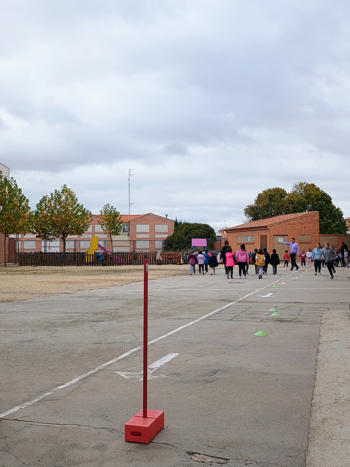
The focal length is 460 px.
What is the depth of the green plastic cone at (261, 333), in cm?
799.6
